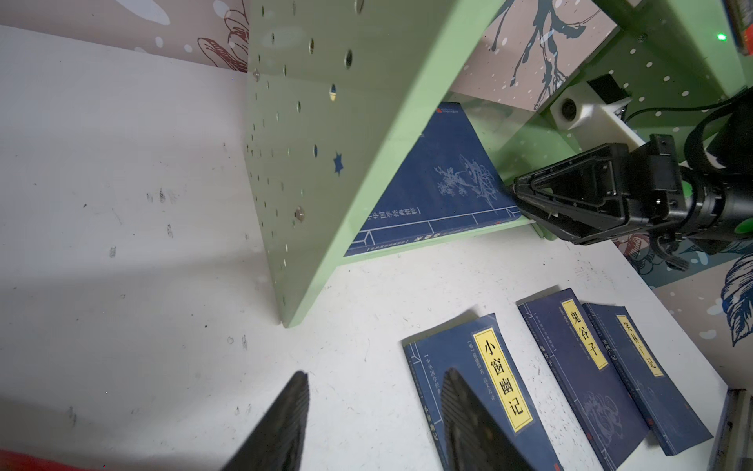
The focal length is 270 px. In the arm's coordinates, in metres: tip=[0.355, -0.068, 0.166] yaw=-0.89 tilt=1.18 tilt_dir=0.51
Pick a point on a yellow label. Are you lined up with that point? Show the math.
Yellow label: pixel (498, 367)
Spot straight below the gripper: (294, 423)
Offset right in the picture ≈ 0.211 m
Offset up in the picture ≈ 0.053 m
Picture right, in the arm's axes = (cos(yaw), sin(yaw)) = (cos(-0.89), sin(-0.89)) = (0.629, -0.777)
Picture up, in the arm's axes = (-sin(yaw), cos(yaw)) = (0.777, 0.629)
Move = offset right × picture right + offset up × picture up = 0.211 × (0.629, -0.777) + 0.053 × (0.777, 0.629) = (0.174, -0.131) m
New position = tip + move = (0.355, -0.068) + (0.174, -0.131) = (0.529, -0.199) m
Distance to move = √(0.174² + (-0.131)²) = 0.218 m
Lined up (within 0.02 m)? 0.218 ≥ 0.02, so no
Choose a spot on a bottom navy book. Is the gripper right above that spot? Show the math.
Bottom navy book: pixel (469, 349)
Spot straight below the gripper: (294, 423)
Offset right in the picture ≈ 0.176 m
Offset up in the picture ≈ 0.067 m
Picture right, in the arm's axes = (cos(yaw), sin(yaw)) = (cos(-0.89), sin(-0.89)) = (0.629, -0.777)
Picture up, in the arm's axes = (-sin(yaw), cos(yaw)) = (0.777, 0.629)
Move = offset right × picture right + offset up × picture up = 0.176 × (0.629, -0.777) + 0.067 × (0.777, 0.629) = (0.163, -0.095) m
New position = tip + move = (0.355, -0.068) + (0.163, -0.095) = (0.518, -0.163) m
Distance to move = √(0.163² + (-0.095)²) = 0.189 m
Lined up (within 0.02 m)? 0.189 ≥ 0.02, so no
